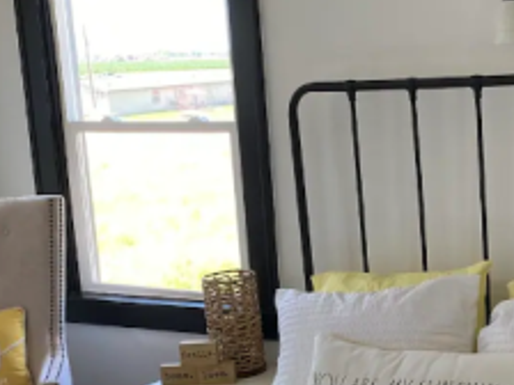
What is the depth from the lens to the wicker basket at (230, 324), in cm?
358.0
